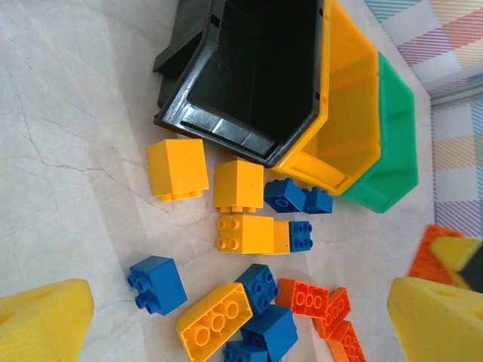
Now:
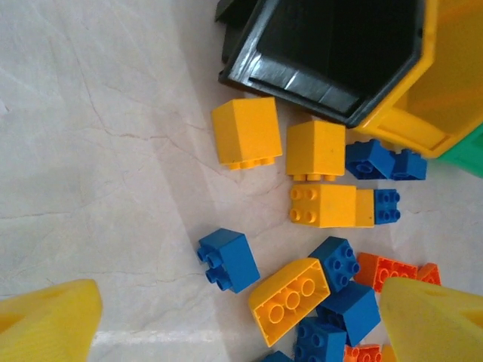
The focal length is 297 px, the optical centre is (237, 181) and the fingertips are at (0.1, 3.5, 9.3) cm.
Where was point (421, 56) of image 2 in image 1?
[319, 113]
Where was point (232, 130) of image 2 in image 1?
[165, 166]
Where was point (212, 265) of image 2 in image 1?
[142, 289]
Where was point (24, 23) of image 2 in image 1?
out of view
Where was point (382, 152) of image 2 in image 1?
[295, 189]
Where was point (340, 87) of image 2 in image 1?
[259, 134]
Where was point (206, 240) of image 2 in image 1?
[136, 266]
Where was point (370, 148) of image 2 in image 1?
[285, 186]
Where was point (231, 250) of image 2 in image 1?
[160, 274]
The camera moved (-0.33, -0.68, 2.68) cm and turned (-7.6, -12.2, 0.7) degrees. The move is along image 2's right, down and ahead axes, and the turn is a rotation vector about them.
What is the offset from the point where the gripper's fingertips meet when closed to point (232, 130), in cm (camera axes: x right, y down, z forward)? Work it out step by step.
In image 1: (165, 166)
Lens distortion: small
Corrected for the turn = (165, 166) rotated by (7.6, 12.2, -0.7) degrees = (229, 127)
Disparity in x = 229 - 232 = -3 px, too small to triangulate
Depth: about 18.4 cm
Right of the camera = (x - centre x) * depth / focal length = (232 - 237) * 18.4 / 297 = -0.3 cm
Down from the camera = (y - centre y) * depth / focal length = (130 - 181) * 18.4 / 297 = -3.2 cm
From the fingertips = (right, down, depth) - fingertips = (-0.3, -3.2, 18.4) - (0.1, 3.5, 9.3) = (-0.4, -6.7, 9.1) cm
Between the fingers? no
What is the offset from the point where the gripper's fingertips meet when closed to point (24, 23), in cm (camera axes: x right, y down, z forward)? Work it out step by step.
In image 1: out of view, so can't triangulate
Depth: about 15.3 cm
Right of the camera: about -11.1 cm
Down from the camera: about -8.3 cm
From the fingertips = (right, down, depth) - fingertips = (-11.1, -8.3, 15.3) - (0.1, 3.5, 9.3) = (-11.2, -11.8, 6.0) cm
Between the fingers? no
